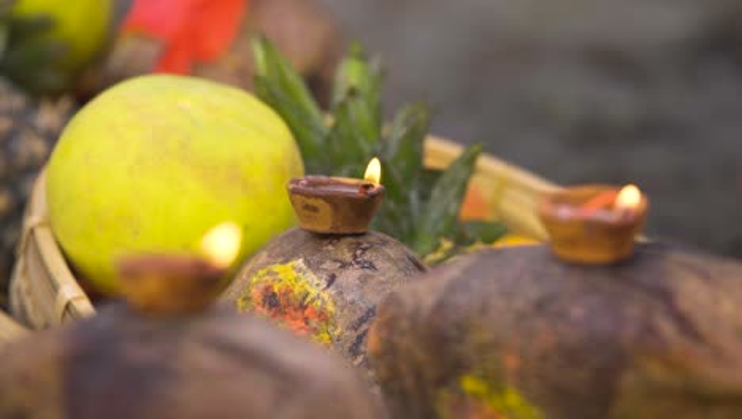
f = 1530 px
Let me know the length of the yellow-green fruit located at (167, 173). Measure in centimeters.
14.5 cm
Which is closer: the brown tuber located at (324, 284), the pineapple located at (371, 137)?
the brown tuber
Check the length of the small oil lamp located at (179, 275). Measure in centimeters.
4.8 cm
How far off is the small oil lamp located at (179, 275) from whoever took this picture? Measure in centimeters.
57.2 cm
